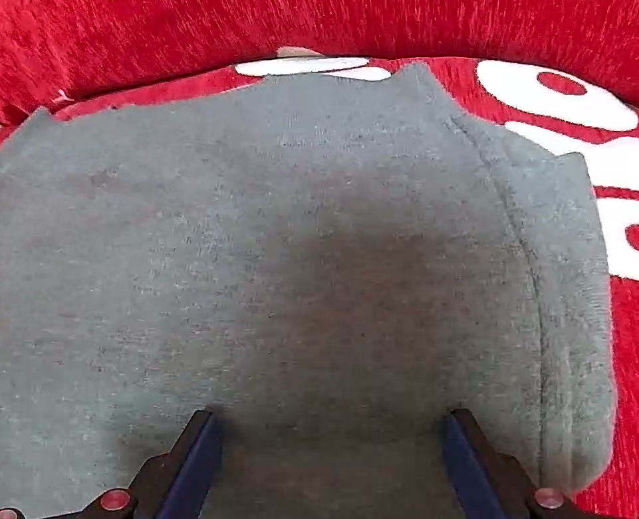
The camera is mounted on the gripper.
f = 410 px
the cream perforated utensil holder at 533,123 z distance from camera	no cream perforated utensil holder in view
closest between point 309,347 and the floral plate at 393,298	not found
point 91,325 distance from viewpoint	16.0 cm
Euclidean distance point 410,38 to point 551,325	22.5 cm
